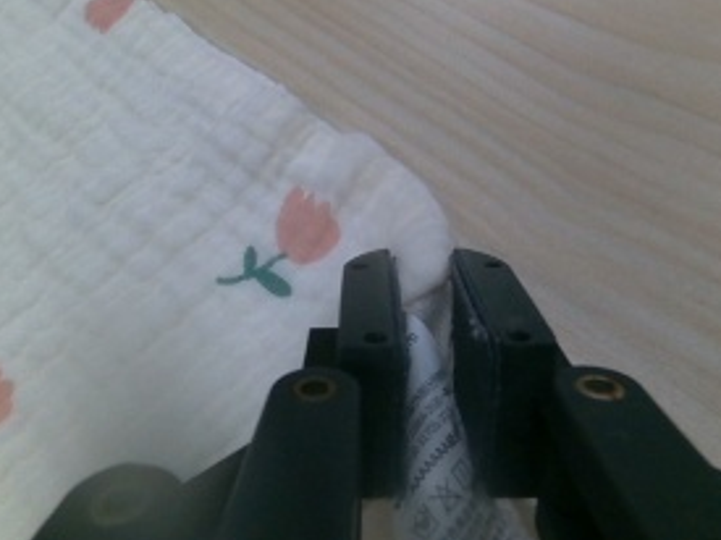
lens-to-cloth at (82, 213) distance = 135 millimeters
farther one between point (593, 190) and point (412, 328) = point (593, 190)
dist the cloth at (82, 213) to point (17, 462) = 56 millimeters
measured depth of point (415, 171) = 128 millimeters
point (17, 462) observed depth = 112 millimeters
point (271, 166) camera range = 133 millimeters
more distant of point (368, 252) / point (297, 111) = point (297, 111)
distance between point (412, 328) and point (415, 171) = 51 millimeters
